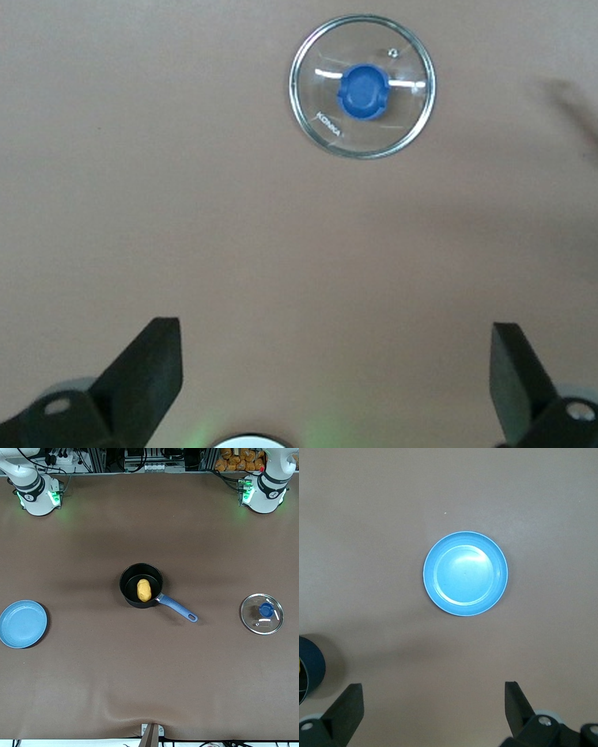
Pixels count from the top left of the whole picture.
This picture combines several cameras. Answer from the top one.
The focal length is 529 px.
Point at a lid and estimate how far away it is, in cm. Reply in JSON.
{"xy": [363, 87], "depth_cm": 57.1}
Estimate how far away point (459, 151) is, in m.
0.66
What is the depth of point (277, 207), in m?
0.66
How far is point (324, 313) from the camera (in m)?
0.69
